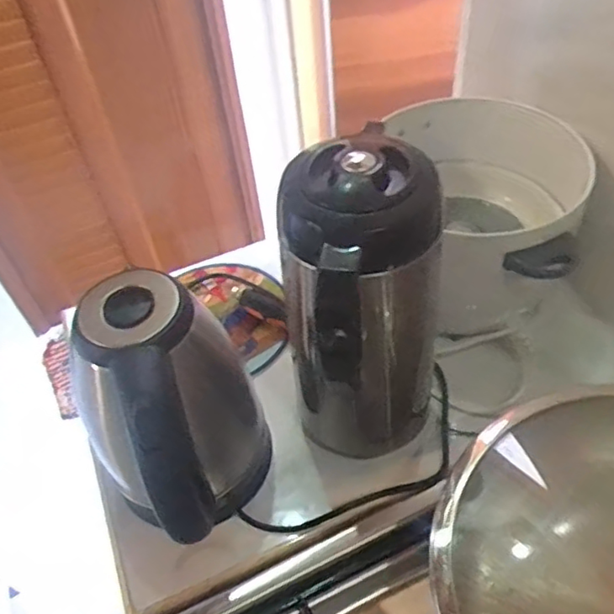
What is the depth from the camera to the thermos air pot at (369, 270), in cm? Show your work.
Edge pixels: (369, 123), (369, 459)
Physical size parallel to the image plane ≈ 28.4 cm
Apparent size = 459 - 123 = 336 px
Focal length ≈ 610 px
Distance = focal length * physical size / apparent size = 610 * 28.4 / 336 = 51.6 cm
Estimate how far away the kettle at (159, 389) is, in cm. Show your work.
Edge pixels: (104, 278), (226, 519)
Physical size parallel to the image plane ≈ 22.6 cm
Apparent size = sqrt((226 - 104)^2 + (519 - 278)^2) = 270 px
Distance = focal length * physical size / apparent size = 610 * 22.6 / 270 = 51.1 cm
